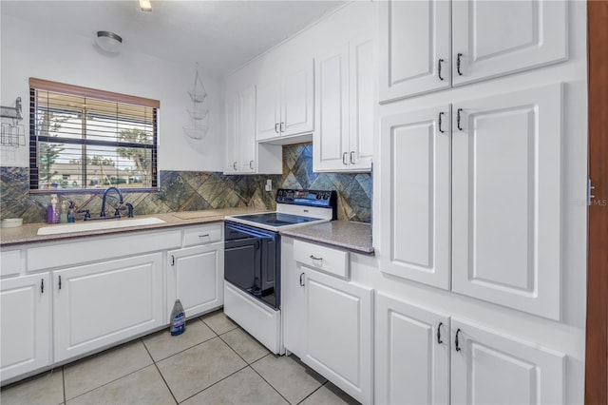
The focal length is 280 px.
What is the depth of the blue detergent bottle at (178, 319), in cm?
232.6
